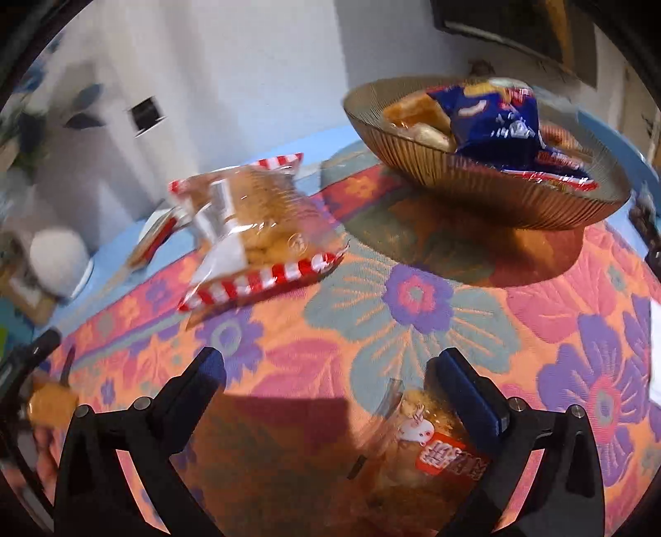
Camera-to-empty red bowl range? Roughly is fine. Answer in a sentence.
There isn't an empty red bowl in this view.

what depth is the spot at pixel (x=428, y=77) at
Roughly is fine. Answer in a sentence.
It's 9 in away.

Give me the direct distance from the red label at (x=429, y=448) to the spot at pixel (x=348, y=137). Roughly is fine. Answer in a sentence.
That's roughly 13 in.

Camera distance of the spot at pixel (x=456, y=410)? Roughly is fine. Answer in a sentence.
I'd estimate 3 in.

